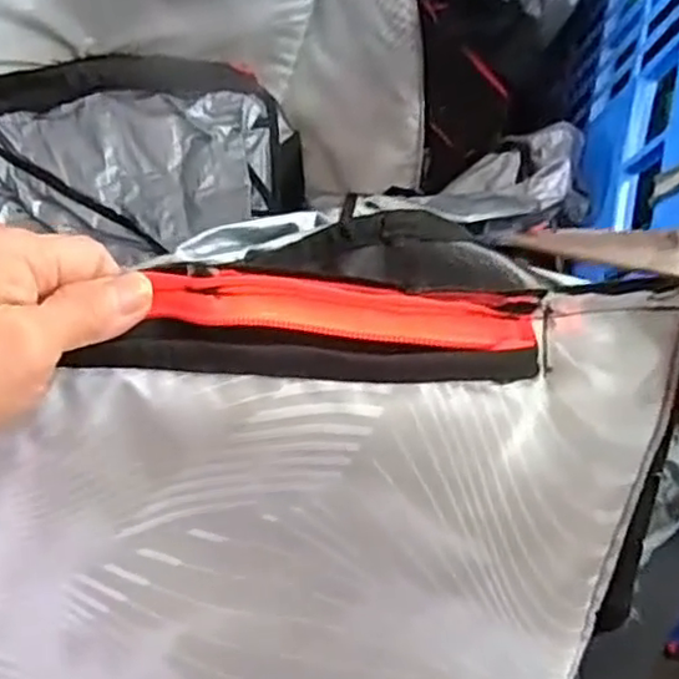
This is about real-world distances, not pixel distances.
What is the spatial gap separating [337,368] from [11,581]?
170 mm

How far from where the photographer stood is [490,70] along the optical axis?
0.896m

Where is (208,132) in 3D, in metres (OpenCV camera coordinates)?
(-0.165, -0.230, 0.912)

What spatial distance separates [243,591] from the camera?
0.317 m

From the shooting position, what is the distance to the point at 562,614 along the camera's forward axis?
0.347 meters

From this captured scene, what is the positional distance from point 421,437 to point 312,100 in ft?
2.509

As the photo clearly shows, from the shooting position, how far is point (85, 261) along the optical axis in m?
0.254

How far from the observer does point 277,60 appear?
968 millimetres

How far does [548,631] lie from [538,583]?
0.039 meters

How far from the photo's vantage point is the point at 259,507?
29.3cm

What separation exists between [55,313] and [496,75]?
750 millimetres

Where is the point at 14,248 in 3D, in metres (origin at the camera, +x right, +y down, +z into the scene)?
(-0.105, -0.028, 0.229)

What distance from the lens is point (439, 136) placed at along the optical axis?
3.086 feet

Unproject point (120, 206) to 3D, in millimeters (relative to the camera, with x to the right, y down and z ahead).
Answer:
(-271, -153, 899)

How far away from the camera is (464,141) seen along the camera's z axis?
3.052 feet

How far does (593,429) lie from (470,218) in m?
0.466

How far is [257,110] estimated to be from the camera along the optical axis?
936 millimetres
